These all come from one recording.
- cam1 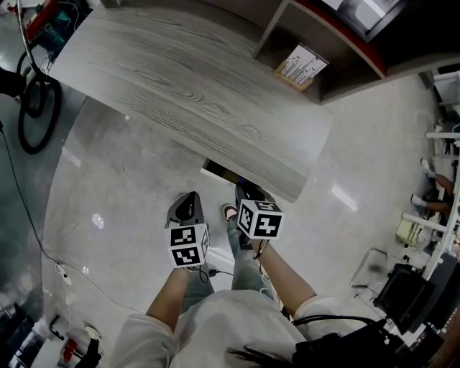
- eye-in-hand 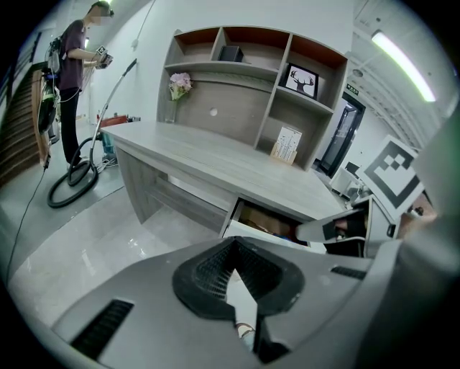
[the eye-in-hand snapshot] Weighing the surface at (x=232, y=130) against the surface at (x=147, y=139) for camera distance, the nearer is the surface at (x=147, y=139).
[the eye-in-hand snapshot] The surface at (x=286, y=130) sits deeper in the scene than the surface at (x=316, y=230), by 28.7 centimeters.
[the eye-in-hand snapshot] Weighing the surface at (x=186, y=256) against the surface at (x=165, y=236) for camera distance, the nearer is the surface at (x=186, y=256).
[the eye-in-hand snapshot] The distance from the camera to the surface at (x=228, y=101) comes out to 50.1 centimeters.
